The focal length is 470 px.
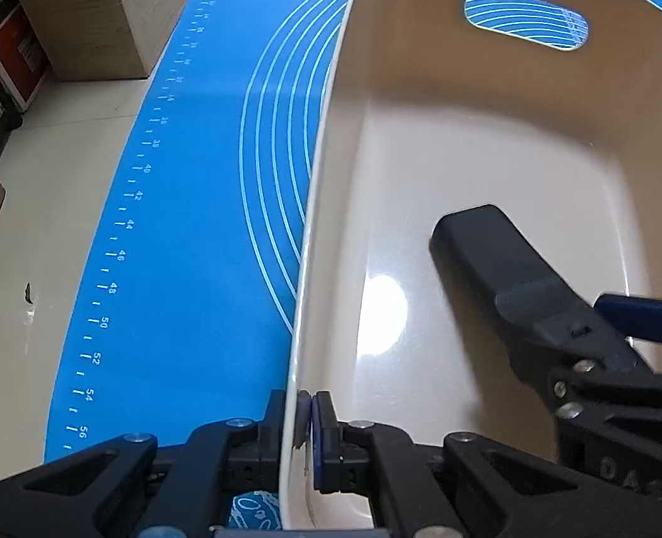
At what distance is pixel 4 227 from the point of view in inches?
29.41

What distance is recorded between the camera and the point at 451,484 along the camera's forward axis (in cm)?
8.4

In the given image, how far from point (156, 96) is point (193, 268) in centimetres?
13.6

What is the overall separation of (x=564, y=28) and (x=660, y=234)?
233mm

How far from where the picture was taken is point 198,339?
0.739 ft

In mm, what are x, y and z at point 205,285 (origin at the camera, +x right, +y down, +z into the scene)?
(-64, 8, 237)

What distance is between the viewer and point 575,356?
0.15 metres

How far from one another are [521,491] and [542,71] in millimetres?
266

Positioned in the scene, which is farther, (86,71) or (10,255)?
(86,71)

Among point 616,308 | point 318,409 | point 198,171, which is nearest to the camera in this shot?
point 318,409

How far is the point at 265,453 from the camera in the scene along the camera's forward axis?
0.10 meters

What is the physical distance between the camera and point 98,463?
0.239ft

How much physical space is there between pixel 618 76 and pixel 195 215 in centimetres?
27.5

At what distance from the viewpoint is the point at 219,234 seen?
0.819 ft

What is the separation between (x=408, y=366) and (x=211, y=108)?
0.20m

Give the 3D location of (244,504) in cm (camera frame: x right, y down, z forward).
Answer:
(-3.8, 10.7, 19.3)

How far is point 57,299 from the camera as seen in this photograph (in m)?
0.70

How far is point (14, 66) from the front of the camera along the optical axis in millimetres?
778

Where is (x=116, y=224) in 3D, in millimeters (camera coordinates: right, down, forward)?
(-122, -27, 249)

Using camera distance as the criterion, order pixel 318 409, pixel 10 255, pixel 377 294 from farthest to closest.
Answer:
pixel 10 255
pixel 377 294
pixel 318 409

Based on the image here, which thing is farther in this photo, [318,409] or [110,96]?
[110,96]

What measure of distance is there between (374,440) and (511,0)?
42.2 cm
